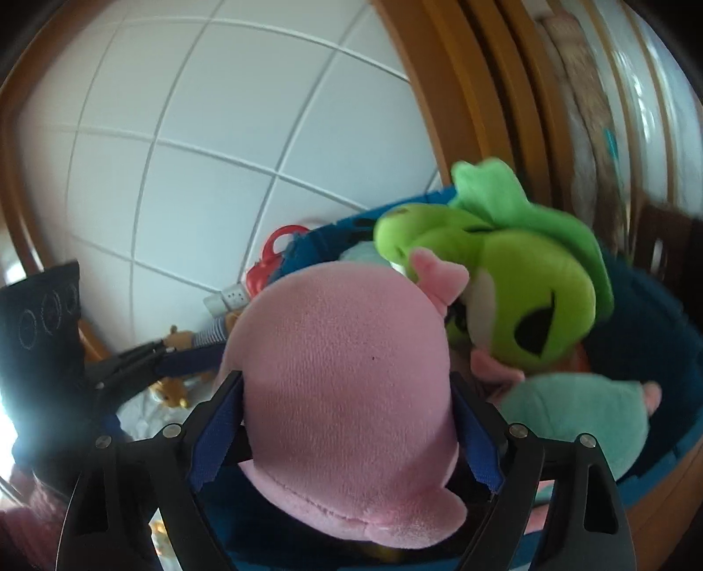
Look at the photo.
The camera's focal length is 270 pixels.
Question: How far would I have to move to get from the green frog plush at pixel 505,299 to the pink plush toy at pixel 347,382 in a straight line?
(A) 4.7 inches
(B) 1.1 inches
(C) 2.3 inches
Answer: A

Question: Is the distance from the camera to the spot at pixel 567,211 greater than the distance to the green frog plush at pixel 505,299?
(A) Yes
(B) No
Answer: A

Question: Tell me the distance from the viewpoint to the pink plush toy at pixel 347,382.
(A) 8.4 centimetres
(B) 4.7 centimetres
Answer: A

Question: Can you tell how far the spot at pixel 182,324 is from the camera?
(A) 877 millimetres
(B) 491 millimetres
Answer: A

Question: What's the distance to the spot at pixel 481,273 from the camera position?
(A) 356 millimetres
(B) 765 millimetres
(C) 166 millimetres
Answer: C

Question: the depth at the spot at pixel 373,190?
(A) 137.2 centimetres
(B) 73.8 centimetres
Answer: B

